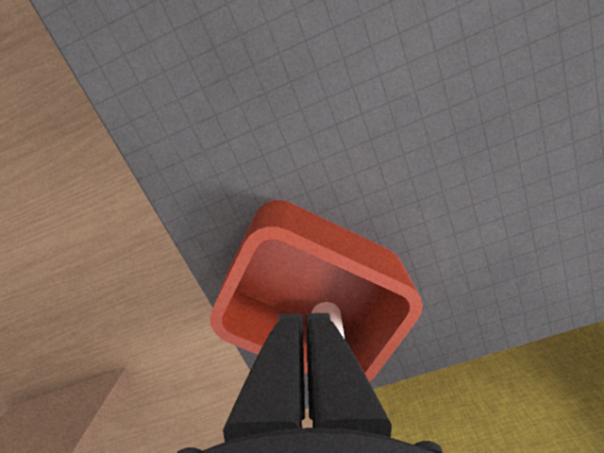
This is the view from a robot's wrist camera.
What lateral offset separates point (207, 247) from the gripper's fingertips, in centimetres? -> Around 5.4 cm left.
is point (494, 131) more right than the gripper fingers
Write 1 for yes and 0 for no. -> 1
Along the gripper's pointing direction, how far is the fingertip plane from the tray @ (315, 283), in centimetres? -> 9.2 cm more.
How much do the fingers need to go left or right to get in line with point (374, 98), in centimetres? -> Best guess: 3.5 cm right.
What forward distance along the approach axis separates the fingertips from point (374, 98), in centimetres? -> I'd say 9.6 cm.
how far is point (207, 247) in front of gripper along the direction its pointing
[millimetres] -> Approx. 96 mm.
